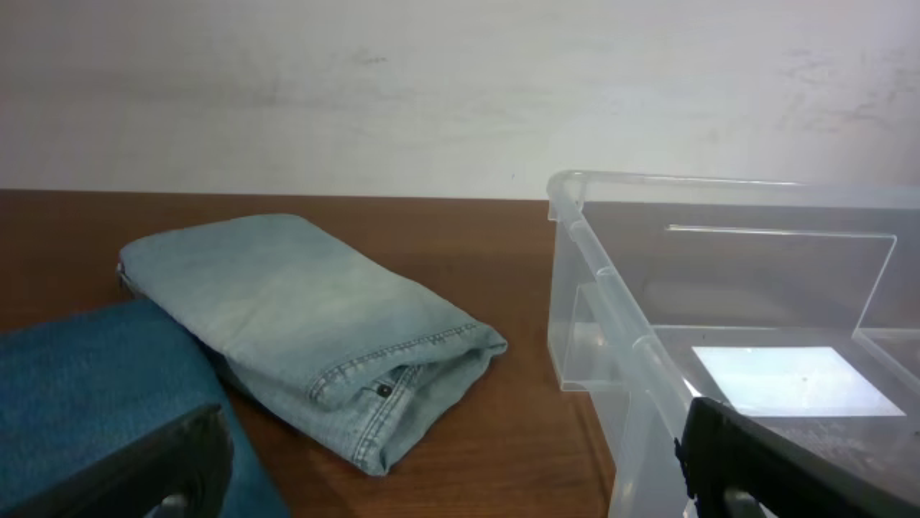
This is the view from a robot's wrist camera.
**In the left-right direction, how far is the light denim at pixel (x=350, y=350) from the fingers? [centimeters]**
left by 6.9

**Is the blue garment at pixel (x=107, y=373) right of the gripper or left of it?**
left

**How far in the gripper's pointing direction does the light denim at pixel (x=350, y=350) lie beyond the fingertips? [centimeters] Number only.**
16.5

